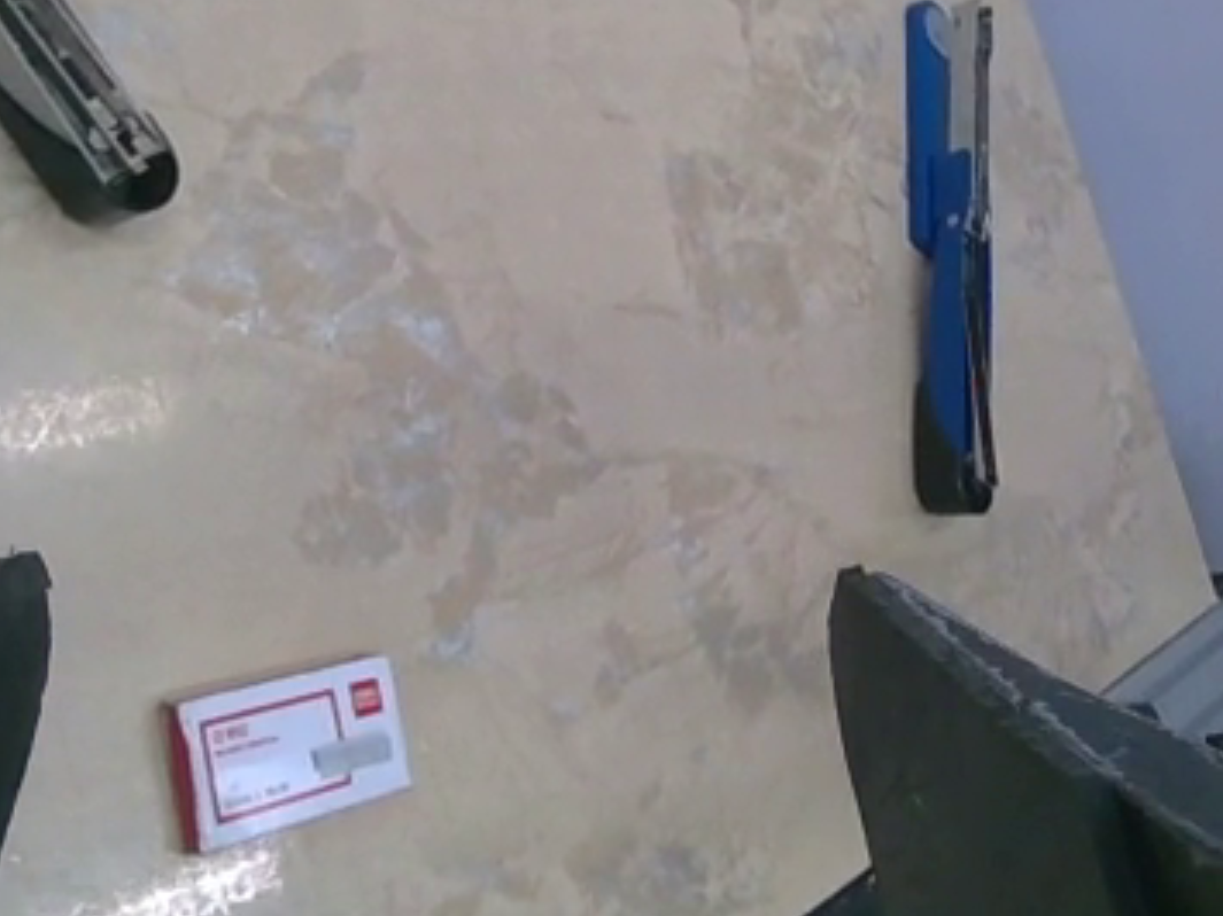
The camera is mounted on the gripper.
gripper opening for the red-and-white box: 4 centimeters
